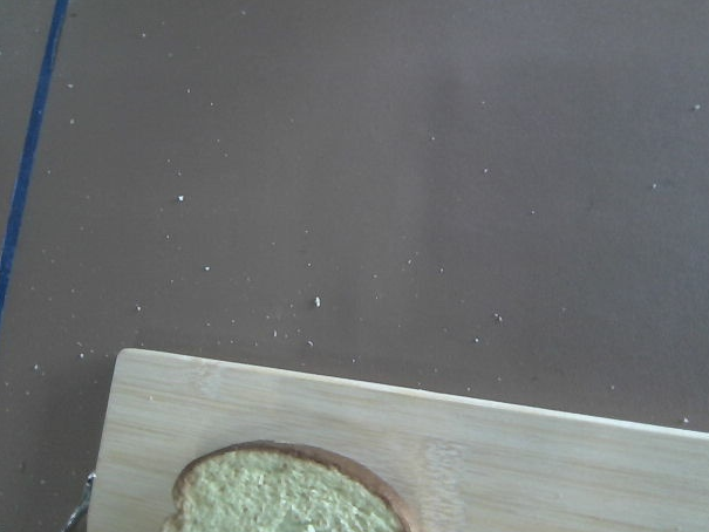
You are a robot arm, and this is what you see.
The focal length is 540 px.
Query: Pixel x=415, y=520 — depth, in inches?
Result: About 8.8 in
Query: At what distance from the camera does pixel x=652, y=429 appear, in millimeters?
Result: About 208 mm
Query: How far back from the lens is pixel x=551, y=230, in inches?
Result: About 9.5 in
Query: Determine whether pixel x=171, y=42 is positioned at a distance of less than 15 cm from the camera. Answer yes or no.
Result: No
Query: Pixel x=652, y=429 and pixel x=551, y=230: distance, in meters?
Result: About 0.089 m
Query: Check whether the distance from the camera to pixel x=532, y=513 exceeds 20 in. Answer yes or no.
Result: No
